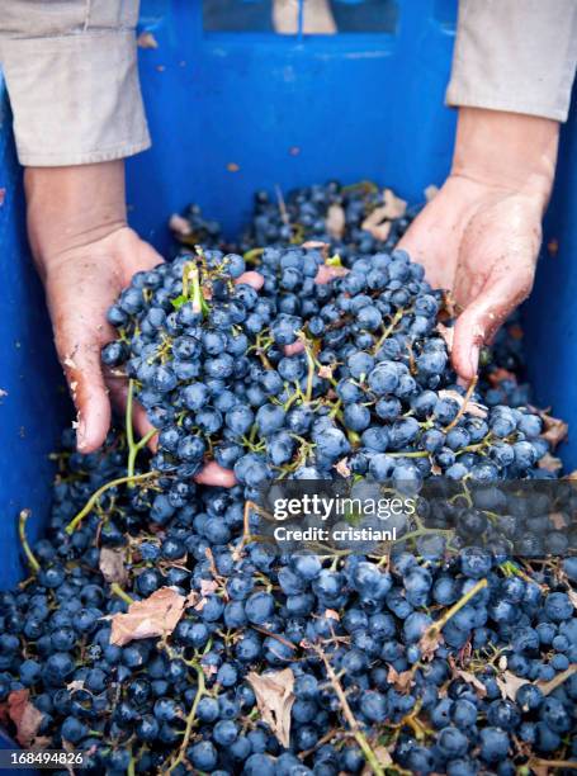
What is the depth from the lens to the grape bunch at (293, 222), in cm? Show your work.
Edges: (169, 220), (412, 220)
Actual span across the line of sight ≈ 20.7 cm
Span in pixels = 412 - 169 = 243 px
Focal length ≈ 710 px
Depth = focal length * actual span / span in pixels = 710 * 20.7 / 243 = 60.5 cm
